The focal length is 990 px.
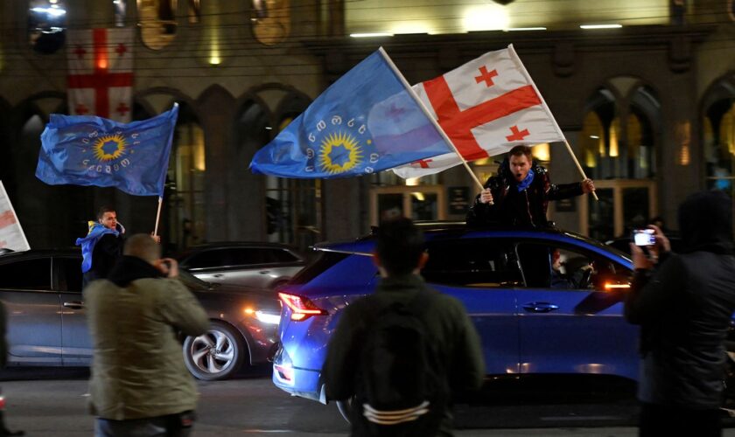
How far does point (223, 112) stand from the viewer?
23.9 m

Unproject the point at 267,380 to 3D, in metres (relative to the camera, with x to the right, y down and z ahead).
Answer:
(-1.12, 1.81, 11.05)

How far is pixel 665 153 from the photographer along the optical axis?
2262cm

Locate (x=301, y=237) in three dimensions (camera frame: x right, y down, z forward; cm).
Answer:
(-161, 46, 2409)

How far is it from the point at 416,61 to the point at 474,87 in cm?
1325

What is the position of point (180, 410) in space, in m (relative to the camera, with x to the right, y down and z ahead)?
(-0.92, 0.95, 4.87)

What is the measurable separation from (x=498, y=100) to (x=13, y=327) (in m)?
5.82

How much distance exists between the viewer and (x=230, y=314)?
11.0 metres

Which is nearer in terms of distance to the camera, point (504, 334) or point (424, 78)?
point (504, 334)

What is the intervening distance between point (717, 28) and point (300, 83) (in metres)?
9.57

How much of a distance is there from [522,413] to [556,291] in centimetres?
152

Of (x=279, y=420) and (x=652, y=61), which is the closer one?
(x=279, y=420)

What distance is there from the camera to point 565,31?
2231cm

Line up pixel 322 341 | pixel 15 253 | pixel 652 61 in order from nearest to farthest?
pixel 322 341 → pixel 15 253 → pixel 652 61

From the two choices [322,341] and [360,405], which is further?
[322,341]

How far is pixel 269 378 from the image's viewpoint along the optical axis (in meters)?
11.2

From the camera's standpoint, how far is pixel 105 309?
4.81 m

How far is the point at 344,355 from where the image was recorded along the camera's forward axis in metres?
3.67

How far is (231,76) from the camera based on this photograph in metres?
23.8

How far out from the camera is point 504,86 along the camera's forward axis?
9.59 meters

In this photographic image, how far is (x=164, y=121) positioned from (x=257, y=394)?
12.7ft

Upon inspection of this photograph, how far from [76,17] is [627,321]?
21.7 metres

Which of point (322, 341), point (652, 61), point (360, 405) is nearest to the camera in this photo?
point (360, 405)
